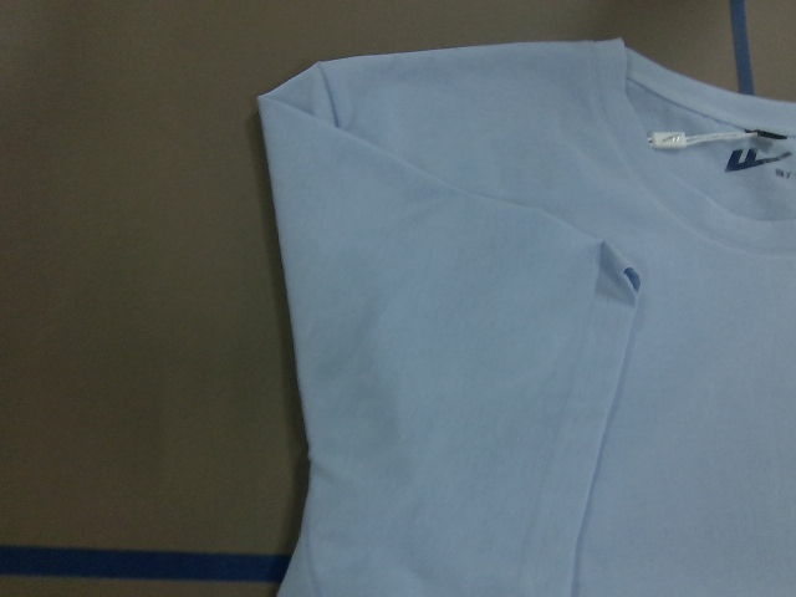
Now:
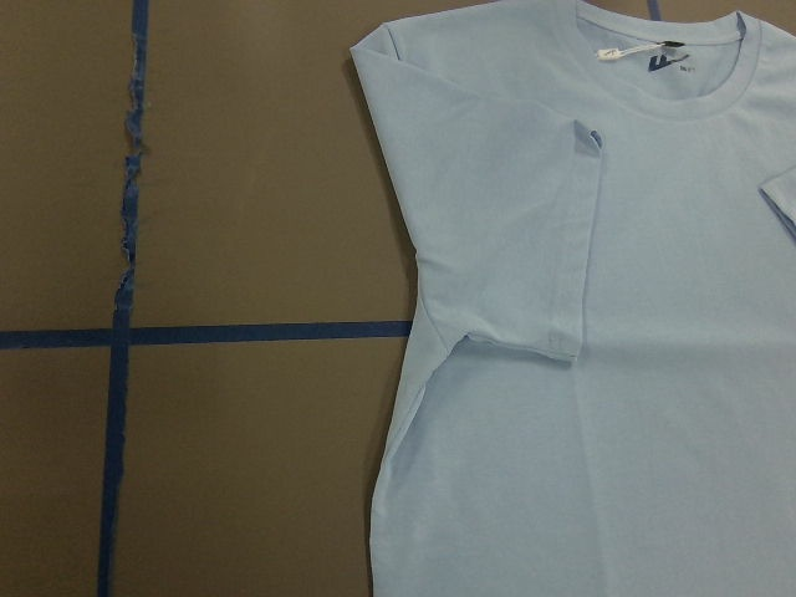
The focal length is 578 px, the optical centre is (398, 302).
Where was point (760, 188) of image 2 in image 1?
out of view
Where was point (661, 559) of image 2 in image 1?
out of view
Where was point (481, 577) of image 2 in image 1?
out of view
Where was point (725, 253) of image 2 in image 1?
out of view
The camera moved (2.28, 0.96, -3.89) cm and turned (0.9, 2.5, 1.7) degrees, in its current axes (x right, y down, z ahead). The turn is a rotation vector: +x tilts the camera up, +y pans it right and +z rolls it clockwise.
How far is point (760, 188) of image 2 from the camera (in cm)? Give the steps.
In image 1: out of view, so can't triangulate
Depth: about 44.6 cm
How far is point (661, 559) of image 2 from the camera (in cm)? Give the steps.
In image 1: out of view, so can't triangulate
Depth: about 35.0 cm
